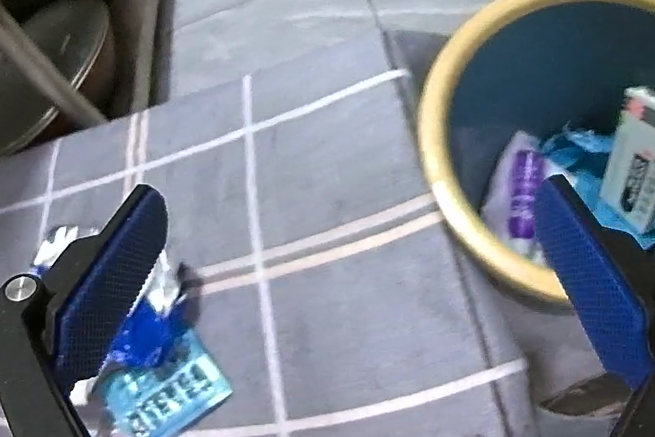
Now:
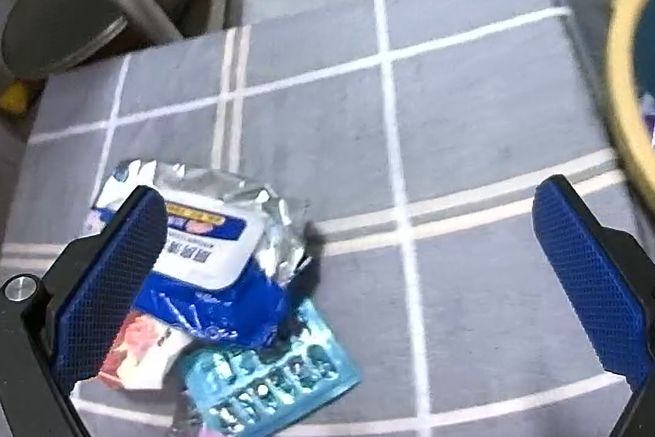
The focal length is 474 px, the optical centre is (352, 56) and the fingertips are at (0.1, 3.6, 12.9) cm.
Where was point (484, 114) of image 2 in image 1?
[325, 173]
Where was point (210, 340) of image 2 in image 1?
[118, 363]
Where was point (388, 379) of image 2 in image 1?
[253, 392]
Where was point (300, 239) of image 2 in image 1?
[176, 282]
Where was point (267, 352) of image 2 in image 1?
[160, 371]
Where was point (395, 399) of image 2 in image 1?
[259, 408]
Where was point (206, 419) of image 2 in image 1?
[122, 428]
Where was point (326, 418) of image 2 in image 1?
[209, 425]
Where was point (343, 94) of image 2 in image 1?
[217, 163]
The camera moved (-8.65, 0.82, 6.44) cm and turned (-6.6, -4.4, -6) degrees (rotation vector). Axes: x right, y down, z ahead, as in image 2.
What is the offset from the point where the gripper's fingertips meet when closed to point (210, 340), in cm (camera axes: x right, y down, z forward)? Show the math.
Same point in image 1: (118, 363)
Lens distortion: too large to triangulate
Depth ≈ 22.7 cm
Right of the camera ≈ -8.1 cm
Down from the camera ≈ 16.3 cm
From the fingertips = (right, down, depth) - fingertips = (-8.1, 16.3, 22.7) - (0.1, 3.6, 12.9) = (-8.2, 12.7, 9.8) cm
If I closed now, would that point be between the fingertips? no
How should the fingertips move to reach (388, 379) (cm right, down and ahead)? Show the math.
Same point in image 1: (253, 392)
Lens distortion: too large to triangulate
Depth ≈ 21.4 cm
Right of the camera ≈ 1.9 cm
Down from the camera ≈ 17.6 cm
From the fingertips = (right, down, depth) - fingertips = (1.9, 17.6, 21.4) - (0.1, 3.6, 12.9) = (1.8, 14.0, 8.5) cm
If I closed now, would that point be between the fingertips? no
